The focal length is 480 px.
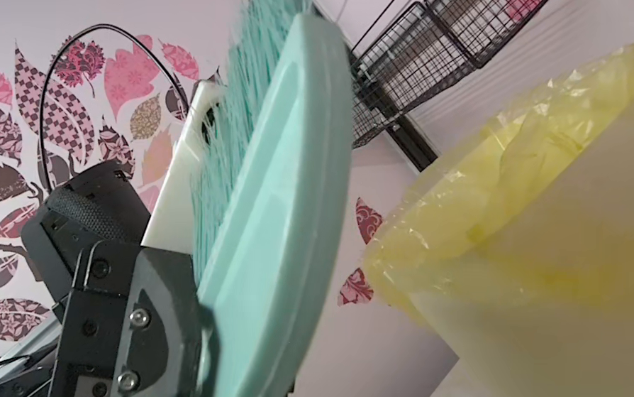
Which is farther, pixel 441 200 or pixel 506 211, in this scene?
pixel 441 200

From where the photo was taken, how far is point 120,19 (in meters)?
0.766

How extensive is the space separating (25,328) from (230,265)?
2.157ft

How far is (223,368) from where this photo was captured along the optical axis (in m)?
0.119

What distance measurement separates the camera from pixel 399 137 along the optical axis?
88.5 cm

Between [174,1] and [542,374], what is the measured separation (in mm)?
753

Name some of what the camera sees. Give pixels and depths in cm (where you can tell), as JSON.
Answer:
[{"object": "brush", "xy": [280, 216]}, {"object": "yellow liner", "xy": [610, 288], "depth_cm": 30.6}]

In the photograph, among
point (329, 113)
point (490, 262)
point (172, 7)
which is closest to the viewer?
point (329, 113)

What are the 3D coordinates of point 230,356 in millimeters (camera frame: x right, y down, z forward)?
(-21, 35, 112)

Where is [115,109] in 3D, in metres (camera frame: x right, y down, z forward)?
(-0.334, -0.138, 0.738)

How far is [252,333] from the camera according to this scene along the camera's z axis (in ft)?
0.309

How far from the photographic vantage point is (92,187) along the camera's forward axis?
0.876 ft

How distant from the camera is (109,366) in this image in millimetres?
187

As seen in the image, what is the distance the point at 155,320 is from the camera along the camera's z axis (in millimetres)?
168

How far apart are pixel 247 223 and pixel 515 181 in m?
0.233

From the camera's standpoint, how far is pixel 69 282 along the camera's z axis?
25.6cm

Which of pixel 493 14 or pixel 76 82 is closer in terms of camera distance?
pixel 493 14

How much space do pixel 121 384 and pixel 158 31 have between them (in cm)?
73.3
